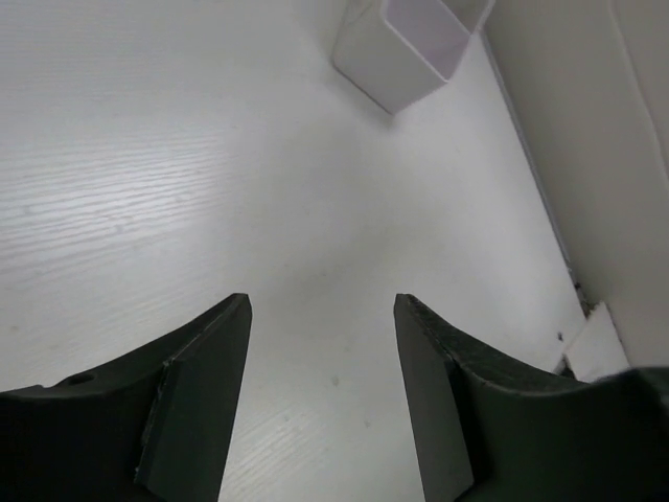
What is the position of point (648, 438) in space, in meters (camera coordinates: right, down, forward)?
(0.025, 0.015, 0.033)

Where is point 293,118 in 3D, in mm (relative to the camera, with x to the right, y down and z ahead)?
(-37, -116, 342)

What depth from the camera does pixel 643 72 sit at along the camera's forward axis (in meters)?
0.546

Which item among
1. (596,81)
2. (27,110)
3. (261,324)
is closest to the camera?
(27,110)

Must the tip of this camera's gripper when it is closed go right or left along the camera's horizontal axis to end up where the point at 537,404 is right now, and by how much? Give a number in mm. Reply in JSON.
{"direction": "right", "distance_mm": 28}

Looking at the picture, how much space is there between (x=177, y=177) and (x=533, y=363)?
454mm

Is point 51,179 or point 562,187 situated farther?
point 562,187

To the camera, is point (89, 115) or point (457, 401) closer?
point (457, 401)

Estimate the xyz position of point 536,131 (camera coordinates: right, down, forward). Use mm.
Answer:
(325, -205, 662)

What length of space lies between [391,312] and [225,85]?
0.230 m

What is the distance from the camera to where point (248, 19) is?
333 mm

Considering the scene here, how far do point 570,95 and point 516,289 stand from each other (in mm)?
327

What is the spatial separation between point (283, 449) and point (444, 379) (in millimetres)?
229

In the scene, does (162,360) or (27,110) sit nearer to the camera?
(162,360)

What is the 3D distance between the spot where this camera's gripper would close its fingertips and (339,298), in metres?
0.183

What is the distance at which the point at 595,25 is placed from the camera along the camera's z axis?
56.3 cm

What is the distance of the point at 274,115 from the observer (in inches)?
12.98

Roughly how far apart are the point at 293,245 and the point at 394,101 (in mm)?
196

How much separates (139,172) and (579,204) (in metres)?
0.653

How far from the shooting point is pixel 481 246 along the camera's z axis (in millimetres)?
481

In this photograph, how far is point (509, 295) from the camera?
49.7 centimetres

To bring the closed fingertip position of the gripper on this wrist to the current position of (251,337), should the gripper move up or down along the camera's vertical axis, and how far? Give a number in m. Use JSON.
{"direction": "down", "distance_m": 0.038}

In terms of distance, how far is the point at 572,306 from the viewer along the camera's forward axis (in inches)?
23.65

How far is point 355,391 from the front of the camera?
323 millimetres

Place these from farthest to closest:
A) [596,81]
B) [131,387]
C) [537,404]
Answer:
[596,81], [131,387], [537,404]

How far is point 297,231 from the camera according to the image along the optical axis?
0.320 m

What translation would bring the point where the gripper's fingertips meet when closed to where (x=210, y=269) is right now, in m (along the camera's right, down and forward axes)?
(-0.078, -0.008, 0.120)
